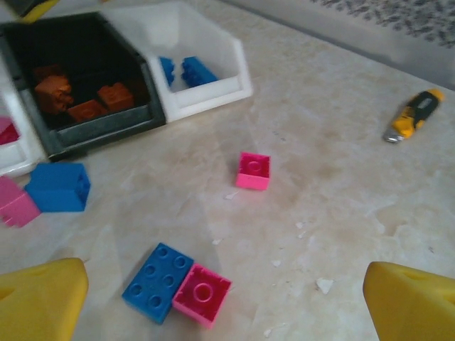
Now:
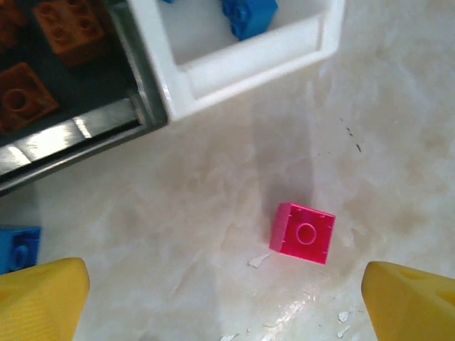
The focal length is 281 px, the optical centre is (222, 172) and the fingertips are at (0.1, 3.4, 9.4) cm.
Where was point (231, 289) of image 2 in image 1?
[215, 212]
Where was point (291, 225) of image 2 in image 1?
[244, 163]
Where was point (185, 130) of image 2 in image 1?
[176, 137]
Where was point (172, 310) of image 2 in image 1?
[175, 226]
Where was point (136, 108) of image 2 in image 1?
[150, 110]
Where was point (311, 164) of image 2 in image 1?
[255, 147]
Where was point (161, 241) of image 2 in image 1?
[166, 188]
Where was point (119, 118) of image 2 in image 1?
[141, 115]
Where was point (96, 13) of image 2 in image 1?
[128, 88]
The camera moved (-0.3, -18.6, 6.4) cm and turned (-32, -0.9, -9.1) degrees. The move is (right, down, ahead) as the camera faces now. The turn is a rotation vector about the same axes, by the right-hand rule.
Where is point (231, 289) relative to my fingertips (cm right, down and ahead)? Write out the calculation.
In image 1: (215, 212)
Lens distortion: small
Without the rotation = (215, 212) rotated by (32, 0.9, 9.1) degrees = (226, 47)
Disparity in y = 47 - 289 = -242 px
Pixels from centre = 47 - 172 = -125 px
Depth = (focal length * move down - pixels from centre * move ahead) / disparity = (281 * (-18.6) - (-125) * 6.4) / (-242) = (-5226.6 - (-800)) / (-242) = -4426.6 / (-242) = 18.3 cm
Right of the camera = (x - centre x) * depth / focal length = (231 - 222) * 18.3 / 281 = 0.6 cm
Down from the camera = (y - centre y) * depth / focal length = (289 - 172) * 18.3 / 281 = 7.6 cm
From the fingertips = (right, down, depth) - fingertips = (0.6, 7.6, 18.3) - (0.1, 3.4, 9.4) = (0.5, 4.2, 8.9) cm
Is that point where the fingertips would close? no
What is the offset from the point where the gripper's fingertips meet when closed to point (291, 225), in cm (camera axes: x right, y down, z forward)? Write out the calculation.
In image 1: (244, 163)
Lens distortion: small
Without the rotation = (244, 163) rotated by (32, 0.9, 9.1) degrees = (269, -10)
Disparity in y = -10 - 225 = -235 px
Pixels from centre = -10 - 172 = -182 px
Depth = (focal length * move down - pixels from centre * move ahead) / disparity = (281 * (-18.6) - (-182) * 6.4) / (-235) = (-5226.6 - (-1164.8)) / (-235) = -4061.8 / (-235) = 17.3 cm
Right of the camera = (x - centre x) * depth / focal length = (291 - 222) * 17.3 / 281 = 4.2 cm
Down from the camera = (y - centre y) * depth / focal length = (225 - 172) * 17.3 / 281 = 3.3 cm
From the fingertips = (right, down, depth) - fingertips = (4.2, 3.3, 17.3) - (0.1, 3.4, 9.4) = (4.1, -0.1, 7.9) cm
Is that point where the fingertips would close? no
